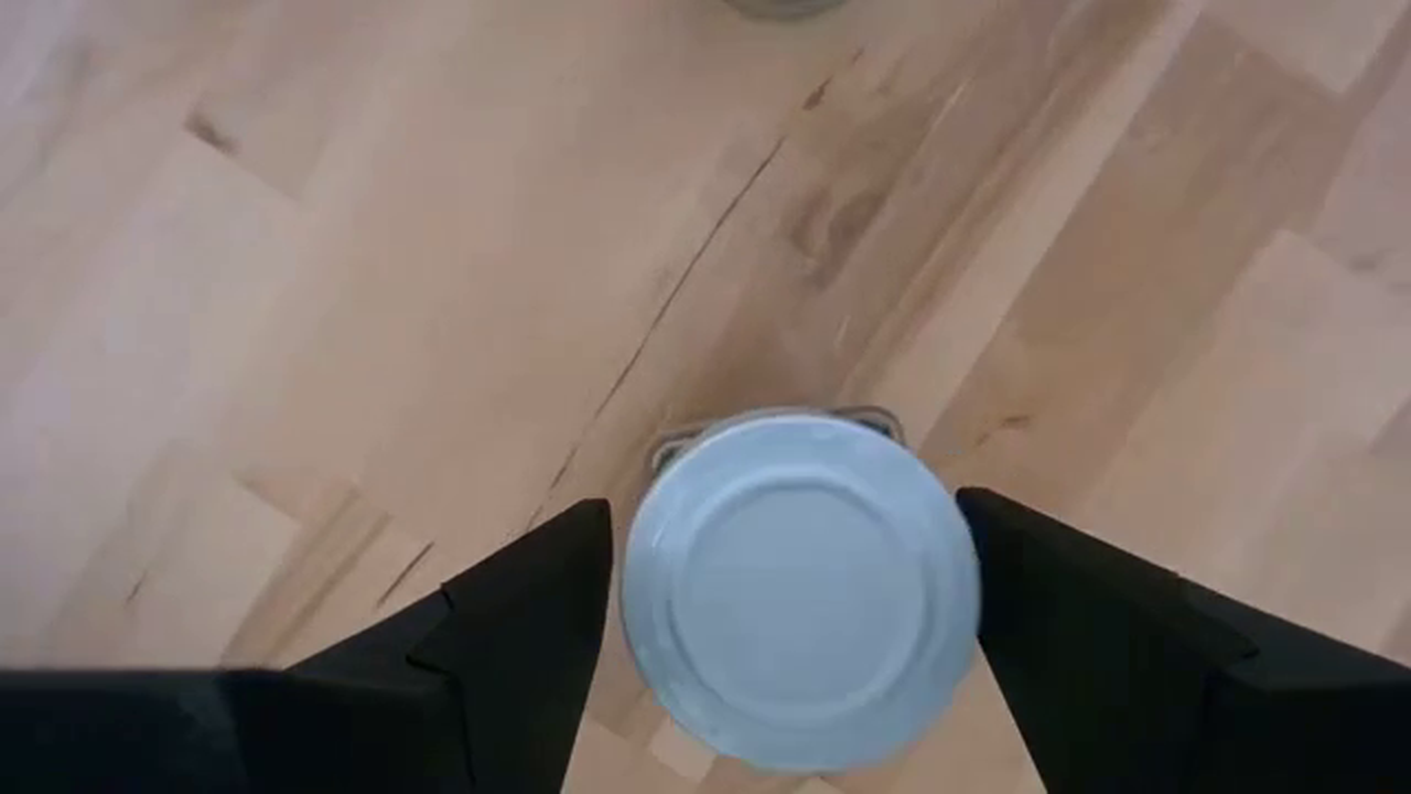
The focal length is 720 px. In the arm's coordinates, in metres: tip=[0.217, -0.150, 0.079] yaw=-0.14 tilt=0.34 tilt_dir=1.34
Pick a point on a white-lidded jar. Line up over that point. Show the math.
White-lidded jar: pixel (799, 578)
Where the gripper would land: (777, 527)
Offset right in the image ~ 0.000 m
Offset up in the image ~ -0.003 m
Image right, in the arm's axes = (cos(yaw), sin(yaw)) = (cos(-0.14), sin(-0.14)) = (0.990, -0.140)
Image up, in the arm's axes = (-sin(yaw), cos(yaw)) = (0.140, 0.990)
Move = offset right * image right + offset up * image up = 0.000 * (0.990, -0.140) + (-0.003) * (0.140, 0.990) = (0.000, -0.003) m
New position = tip + move = (0.217, -0.150) + (0.000, -0.003) = (0.217, -0.153) m
Distance to move = sqrt(0.000**2 + (-0.003)**2) = 0.003 m
Lined up before moving (within 0.02 m)? 0.003 < 0.02, so yes
